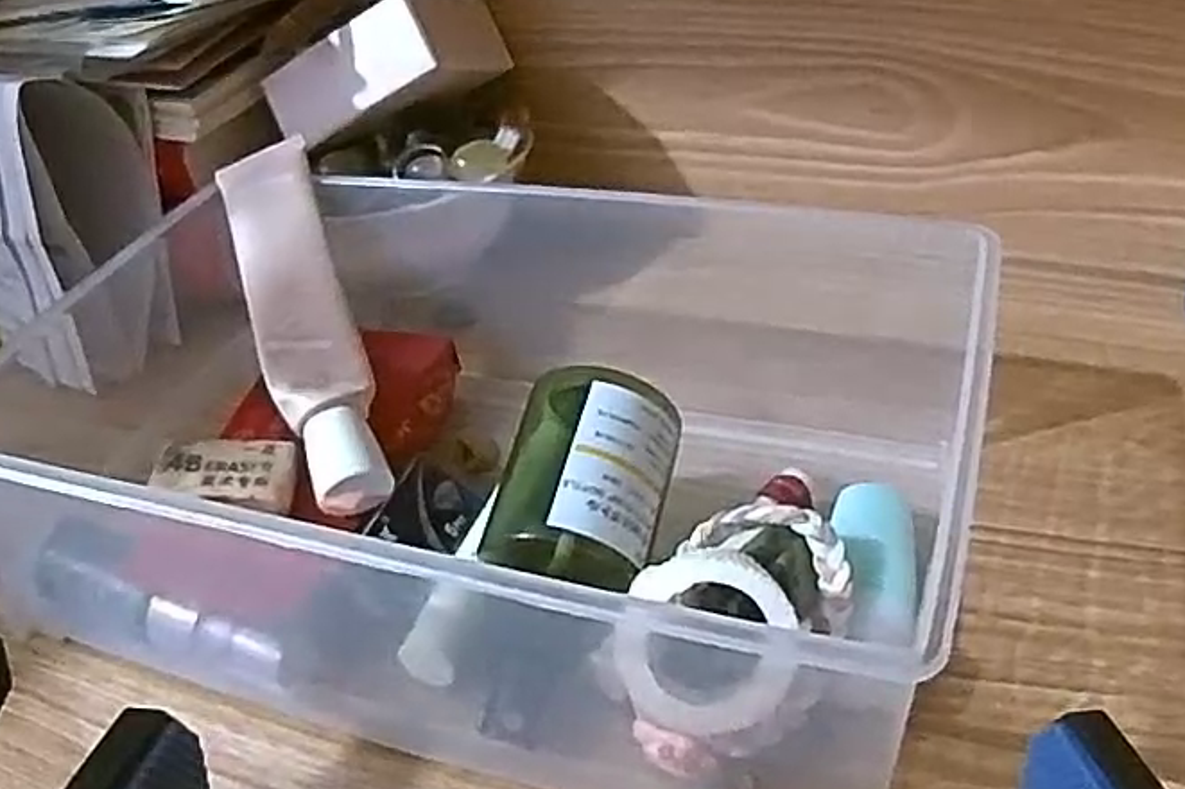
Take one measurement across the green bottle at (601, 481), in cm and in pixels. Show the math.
Real size ≈ 4.0 cm
Endpoints: (510, 452), (665, 501)
Size in the image = √((665 - 510)² + (501 - 452)²) = 163 px
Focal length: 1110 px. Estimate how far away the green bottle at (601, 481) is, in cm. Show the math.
Depth = focal length × real size / size in the image = 1110 × 4.0 / 163 = 27.2 cm
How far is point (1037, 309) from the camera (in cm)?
39.1
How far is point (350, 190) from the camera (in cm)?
35.0
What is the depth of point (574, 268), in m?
0.339
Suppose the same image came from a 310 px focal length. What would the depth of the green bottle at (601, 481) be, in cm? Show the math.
Depth = focal length × real size / size in the image = 310 × 4.0 / 163 = 7.6 cm
